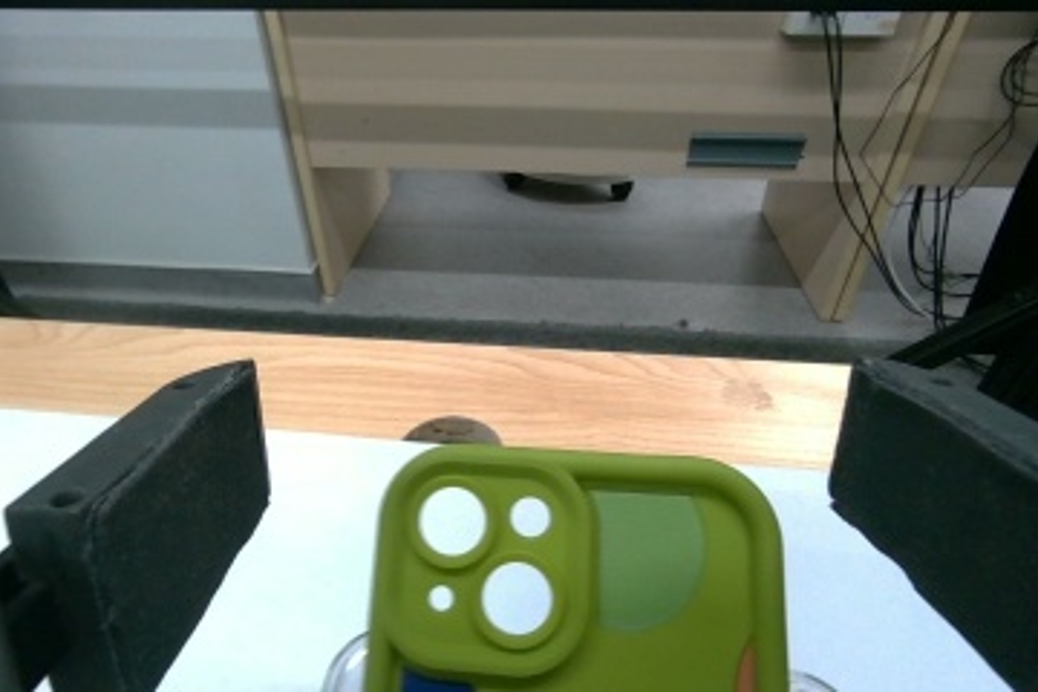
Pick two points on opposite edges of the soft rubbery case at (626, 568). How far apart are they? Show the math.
Physical size ≈ 7.5 cm
Edges: (376, 568), (779, 568)
Apparent size = 779 − 376 = 403 px
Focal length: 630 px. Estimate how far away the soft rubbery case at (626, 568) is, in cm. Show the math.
Distance = focal length × physical size ÷ apparent size = 630 × 7.5 ÷ 403 = 11.7 cm
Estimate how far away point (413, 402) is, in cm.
31.1
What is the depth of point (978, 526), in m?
0.067
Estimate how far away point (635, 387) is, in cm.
31.8
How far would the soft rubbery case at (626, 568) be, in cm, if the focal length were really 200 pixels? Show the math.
Distance = focal length × physical size ÷ apparent size = 200 × 7.5 ÷ 403 = 3.7 cm
